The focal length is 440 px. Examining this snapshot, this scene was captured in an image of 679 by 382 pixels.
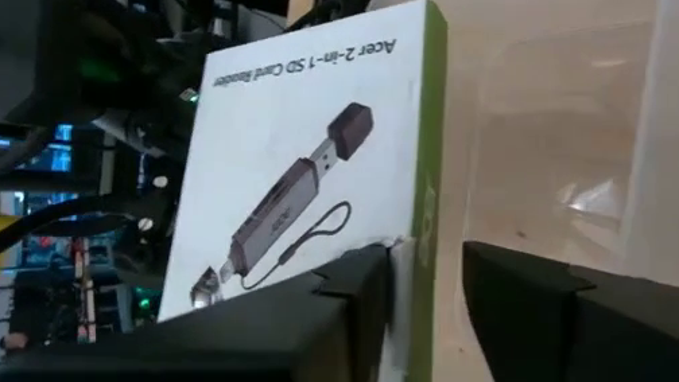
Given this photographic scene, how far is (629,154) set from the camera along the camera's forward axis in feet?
0.48

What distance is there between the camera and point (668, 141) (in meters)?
0.14

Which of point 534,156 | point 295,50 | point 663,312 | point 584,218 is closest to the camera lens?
point 663,312

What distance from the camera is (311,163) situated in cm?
12.2

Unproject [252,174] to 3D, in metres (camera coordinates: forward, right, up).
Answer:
(0.133, -0.025, 0.005)

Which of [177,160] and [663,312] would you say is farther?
[177,160]

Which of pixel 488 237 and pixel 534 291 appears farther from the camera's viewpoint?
pixel 488 237

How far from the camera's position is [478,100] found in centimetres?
20.8

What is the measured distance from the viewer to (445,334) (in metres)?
0.23

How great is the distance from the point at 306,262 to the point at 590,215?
0.377ft

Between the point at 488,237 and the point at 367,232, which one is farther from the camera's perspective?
the point at 488,237

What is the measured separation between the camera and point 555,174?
172 mm

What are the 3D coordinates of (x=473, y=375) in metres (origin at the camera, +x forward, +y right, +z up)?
(0.208, 0.066, -0.090)

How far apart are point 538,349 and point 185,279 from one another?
101 mm

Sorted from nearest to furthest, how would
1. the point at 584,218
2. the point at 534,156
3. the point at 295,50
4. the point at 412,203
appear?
1. the point at 412,203
2. the point at 295,50
3. the point at 584,218
4. the point at 534,156

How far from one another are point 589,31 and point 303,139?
0.12m

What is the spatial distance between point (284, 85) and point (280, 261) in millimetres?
55

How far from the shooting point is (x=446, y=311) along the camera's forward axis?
0.23 meters

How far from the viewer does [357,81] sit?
121mm

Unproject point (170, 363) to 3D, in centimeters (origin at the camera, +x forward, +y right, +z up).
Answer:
(3.8, -1.4, -1.5)

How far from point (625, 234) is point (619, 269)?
0.043 ft

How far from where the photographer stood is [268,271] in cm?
11.9

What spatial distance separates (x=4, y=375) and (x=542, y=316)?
0.07 meters
